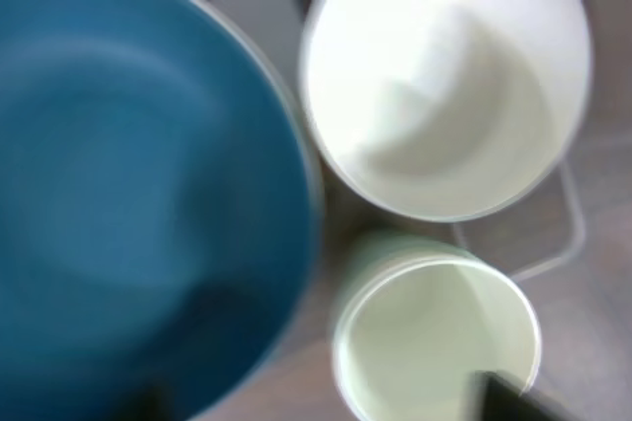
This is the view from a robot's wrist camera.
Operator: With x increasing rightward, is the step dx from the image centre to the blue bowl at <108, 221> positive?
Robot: No
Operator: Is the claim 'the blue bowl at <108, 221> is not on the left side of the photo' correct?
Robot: No
